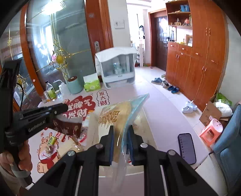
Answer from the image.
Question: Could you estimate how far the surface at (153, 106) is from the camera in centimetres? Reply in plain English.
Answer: The camera is 52.0 centimetres from the surface at (153, 106).

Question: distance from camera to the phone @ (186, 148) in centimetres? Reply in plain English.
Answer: That's 28.3 centimetres.

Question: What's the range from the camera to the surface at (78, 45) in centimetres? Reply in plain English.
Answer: Close to 59.3 centimetres.

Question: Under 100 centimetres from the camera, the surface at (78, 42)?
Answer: Yes.

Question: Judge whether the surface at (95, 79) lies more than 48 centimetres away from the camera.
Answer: Yes.

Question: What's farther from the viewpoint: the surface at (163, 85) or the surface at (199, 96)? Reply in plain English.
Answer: The surface at (163, 85), it's more distant.

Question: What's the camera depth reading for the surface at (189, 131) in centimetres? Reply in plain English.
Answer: Maybe 35.2 centimetres.

